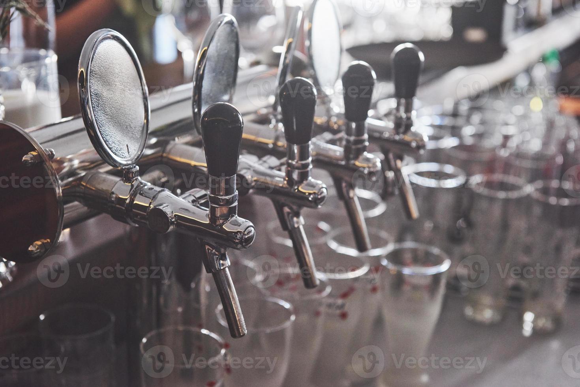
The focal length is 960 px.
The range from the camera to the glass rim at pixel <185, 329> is 88 centimeters.
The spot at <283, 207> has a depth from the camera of 88 centimeters.
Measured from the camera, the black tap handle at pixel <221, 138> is 72 centimeters away.
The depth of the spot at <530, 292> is 131 centimeters.
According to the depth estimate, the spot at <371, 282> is 104 centimeters from the camera.
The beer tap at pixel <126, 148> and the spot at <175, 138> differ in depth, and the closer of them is the beer tap at pixel <126, 148>.
